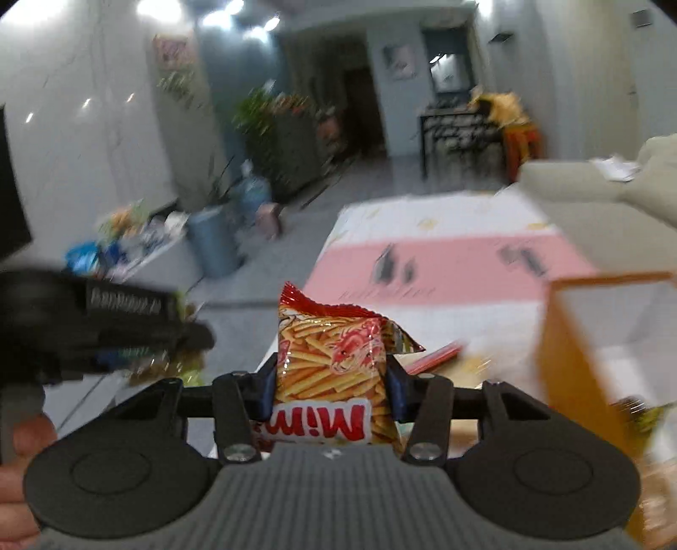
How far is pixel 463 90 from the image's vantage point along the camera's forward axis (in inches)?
162.70

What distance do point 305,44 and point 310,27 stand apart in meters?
0.73

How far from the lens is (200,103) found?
6.925ft

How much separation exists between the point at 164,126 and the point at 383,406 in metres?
2.36

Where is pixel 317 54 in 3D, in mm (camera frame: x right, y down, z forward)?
(-307, -3972, 4420)

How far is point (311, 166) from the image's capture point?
3727 mm

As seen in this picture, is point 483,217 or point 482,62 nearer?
point 483,217

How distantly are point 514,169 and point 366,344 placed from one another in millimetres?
2993

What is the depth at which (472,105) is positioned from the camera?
258.5 centimetres

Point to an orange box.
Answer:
(593, 339)

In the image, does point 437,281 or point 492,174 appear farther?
point 492,174

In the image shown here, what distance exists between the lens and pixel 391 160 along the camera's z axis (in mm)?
4572

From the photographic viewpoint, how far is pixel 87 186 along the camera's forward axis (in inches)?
49.43

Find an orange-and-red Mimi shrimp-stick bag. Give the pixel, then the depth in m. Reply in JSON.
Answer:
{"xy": [332, 364], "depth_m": 0.114}

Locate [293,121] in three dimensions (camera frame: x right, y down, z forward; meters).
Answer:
(-0.475, -1.817, 3.172)

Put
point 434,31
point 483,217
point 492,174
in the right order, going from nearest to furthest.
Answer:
point 483,217 → point 492,174 → point 434,31

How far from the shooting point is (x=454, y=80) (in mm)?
4085

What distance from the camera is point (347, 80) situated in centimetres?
465.1

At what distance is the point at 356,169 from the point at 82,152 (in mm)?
3705
